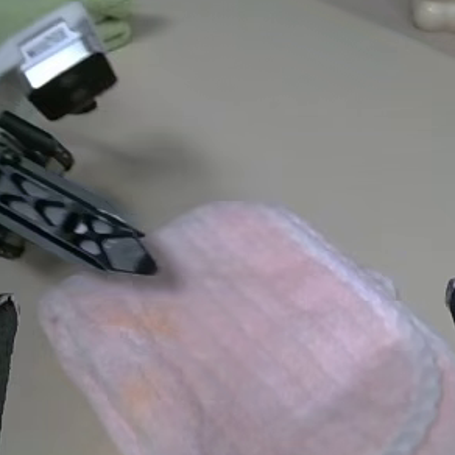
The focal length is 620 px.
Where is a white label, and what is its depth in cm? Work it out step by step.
Pixel: (59, 33)
Edges: (23, 53), (69, 30)
Span in the image = √((69 − 23)² + (53 − 30)²) = 51 px
Real span ≈ 2.2 cm
Distance from the camera = focal length × real span ÷ span in the image = 620 × 2.2 ÷ 51 = 26.7 cm
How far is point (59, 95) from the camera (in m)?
0.27
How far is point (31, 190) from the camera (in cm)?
26.4
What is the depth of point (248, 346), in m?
0.28
